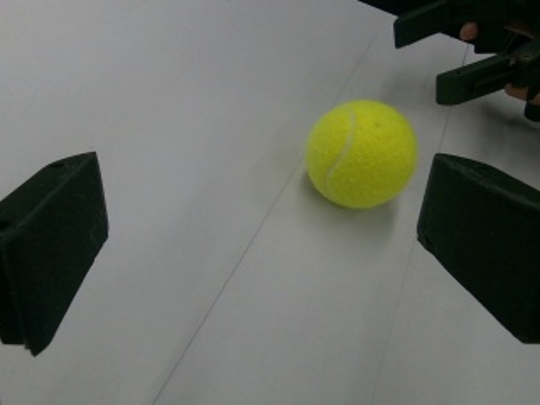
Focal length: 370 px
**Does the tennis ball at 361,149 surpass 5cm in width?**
Yep.

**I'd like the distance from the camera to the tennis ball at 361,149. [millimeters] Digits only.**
199

